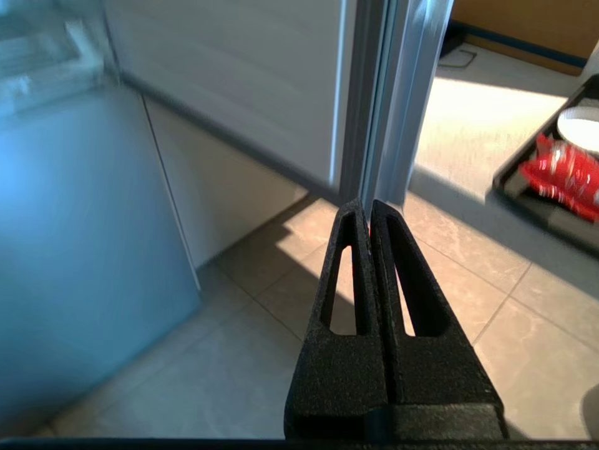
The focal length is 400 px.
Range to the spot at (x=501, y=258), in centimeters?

Approximately 143 centimeters.

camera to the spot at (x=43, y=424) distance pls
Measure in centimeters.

Approximately 106 centimeters.

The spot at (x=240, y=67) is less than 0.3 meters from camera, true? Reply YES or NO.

NO.

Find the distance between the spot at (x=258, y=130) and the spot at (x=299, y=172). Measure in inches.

Approximately 3 inches.

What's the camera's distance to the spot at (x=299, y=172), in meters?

Approximately 0.48 meters.

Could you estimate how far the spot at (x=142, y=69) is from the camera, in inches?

Approximately 24 inches.

